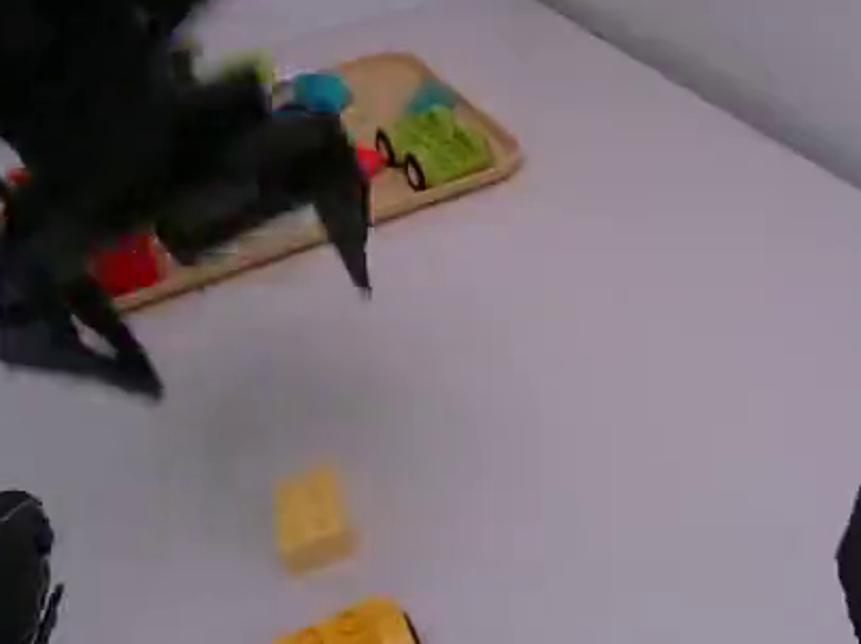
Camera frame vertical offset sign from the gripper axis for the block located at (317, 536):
Down.
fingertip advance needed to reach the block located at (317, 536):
0.19 meters.
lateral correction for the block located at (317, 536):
Left 0.06 meters.
